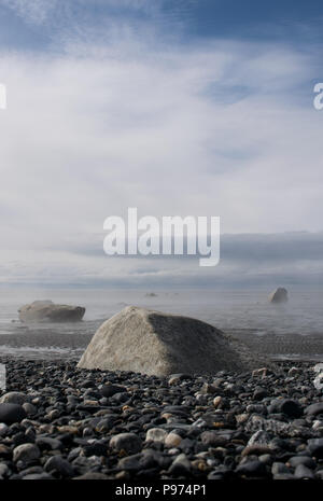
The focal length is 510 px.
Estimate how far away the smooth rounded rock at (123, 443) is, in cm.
439.1
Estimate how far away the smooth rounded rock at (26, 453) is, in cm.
422.7
